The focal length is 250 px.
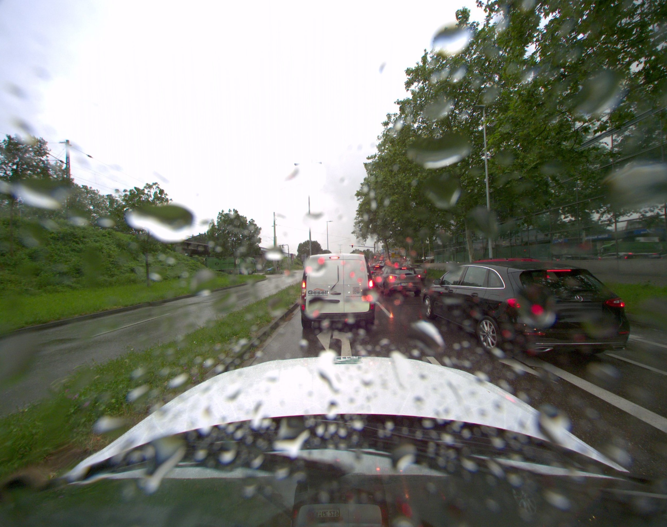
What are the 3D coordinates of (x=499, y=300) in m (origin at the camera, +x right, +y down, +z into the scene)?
(2.50, 0.58, 3.88)

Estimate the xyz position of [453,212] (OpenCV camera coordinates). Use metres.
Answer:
(8.16, -3.46, 17.70)

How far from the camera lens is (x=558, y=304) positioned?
354 cm

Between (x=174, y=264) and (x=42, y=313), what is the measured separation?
22432 mm

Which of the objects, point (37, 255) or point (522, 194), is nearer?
point (522, 194)

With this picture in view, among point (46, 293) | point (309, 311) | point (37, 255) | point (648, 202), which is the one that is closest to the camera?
point (309, 311)

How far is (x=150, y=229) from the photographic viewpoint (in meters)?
18.2

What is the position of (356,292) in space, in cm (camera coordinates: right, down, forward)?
(40, 67, 558)

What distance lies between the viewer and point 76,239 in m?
21.2

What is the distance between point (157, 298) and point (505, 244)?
48444mm

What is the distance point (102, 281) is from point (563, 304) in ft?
77.4

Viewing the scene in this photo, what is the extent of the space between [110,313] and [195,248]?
4261 cm

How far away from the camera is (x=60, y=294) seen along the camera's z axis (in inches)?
526

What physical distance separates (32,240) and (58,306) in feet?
47.7

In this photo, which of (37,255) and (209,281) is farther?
(209,281)

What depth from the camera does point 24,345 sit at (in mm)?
7885

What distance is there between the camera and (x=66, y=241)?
20.6 metres

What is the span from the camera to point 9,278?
13.3 meters

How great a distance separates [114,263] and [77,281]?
608cm

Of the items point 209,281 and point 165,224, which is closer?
point 165,224

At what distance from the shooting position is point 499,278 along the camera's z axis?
13.6ft

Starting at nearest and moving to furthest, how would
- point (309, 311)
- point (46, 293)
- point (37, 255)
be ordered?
point (309, 311) < point (46, 293) < point (37, 255)

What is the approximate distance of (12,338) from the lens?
717 cm
